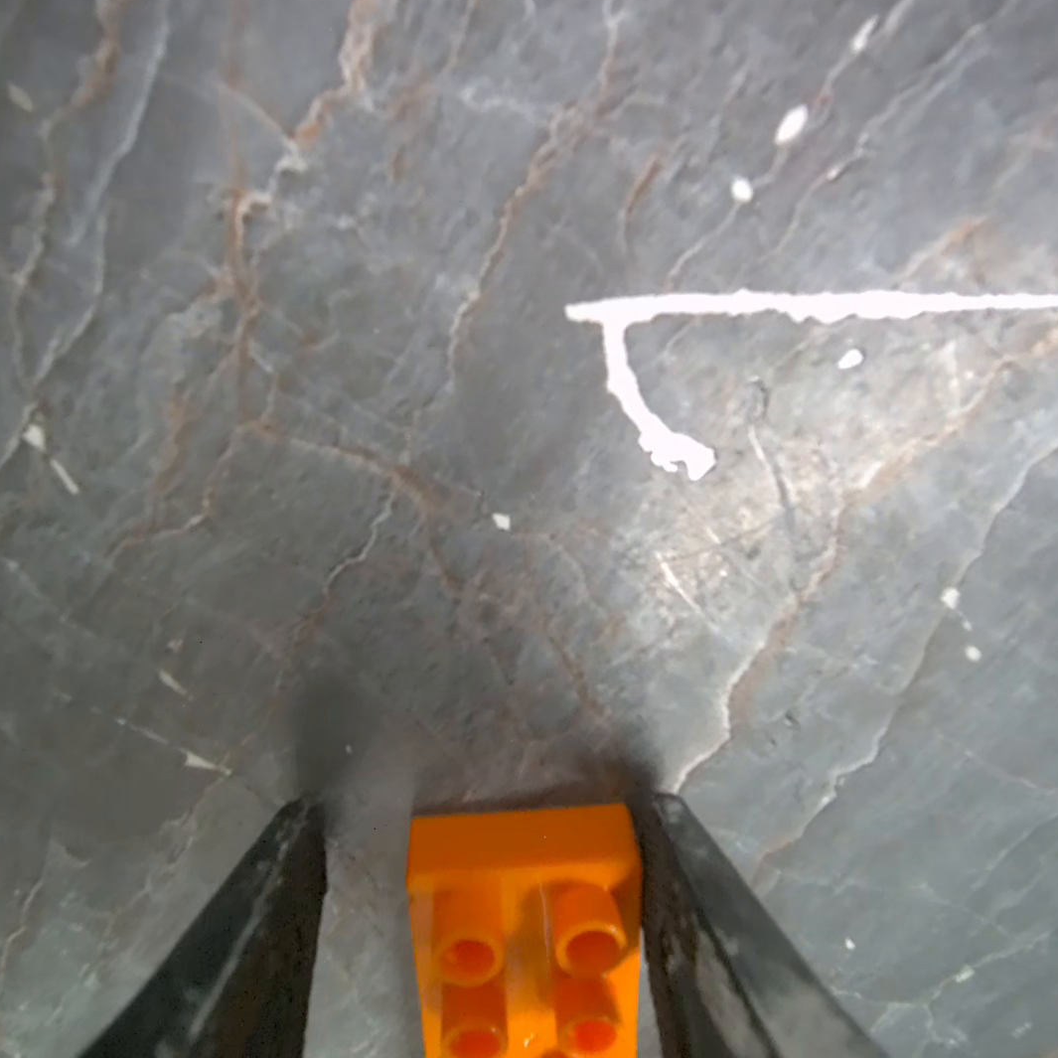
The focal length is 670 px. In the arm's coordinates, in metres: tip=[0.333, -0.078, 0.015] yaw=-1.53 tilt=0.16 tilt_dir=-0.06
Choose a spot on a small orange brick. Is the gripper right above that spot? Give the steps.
Small orange brick: at (525, 940)
Spot straight below the gripper: (479, 844)
Offset right in the picture ~ 0.006 m
Offset up in the picture ~ -0.005 m
Picture right, in the arm's axes = (cos(yaw), sin(yaw)) = (cos(-1.53), sin(-1.53)) = (0.041, -0.999)
Picture up, in the arm's axes = (-sin(yaw), cos(yaw)) = (0.999, 0.041)
Move = offset right * picture right + offset up * picture up = 0.006 * (0.041, -0.999) + (-0.005) * (0.999, 0.041) = (-0.005, -0.006) m
Target = tip + move = (0.333, -0.078) + (-0.005, -0.006) = (0.328, -0.084) m
Length of the move = sqrt((-0.005)**2 + (-0.006)**2) = 0.008 m
Lined up (within 0.02 m)? 0.008 < 0.02, so yes
